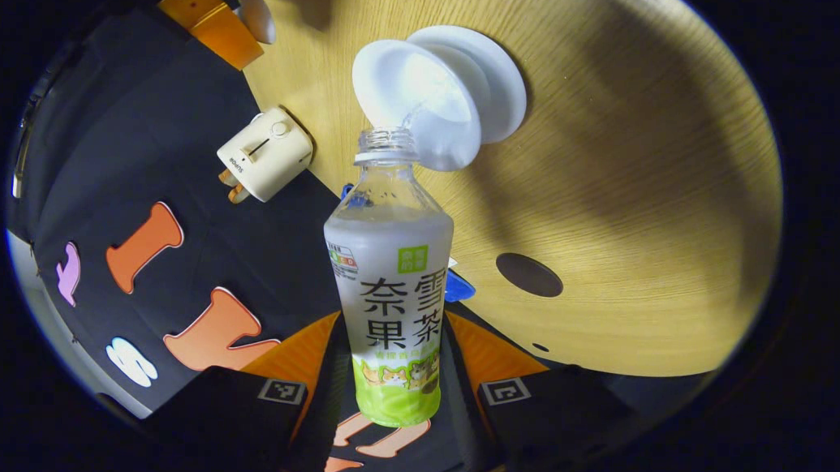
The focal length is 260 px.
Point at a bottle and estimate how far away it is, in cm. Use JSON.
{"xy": [387, 226], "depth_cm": 10.0}
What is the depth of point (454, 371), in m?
0.09
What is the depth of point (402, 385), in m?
0.11
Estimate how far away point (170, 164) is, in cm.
48.1
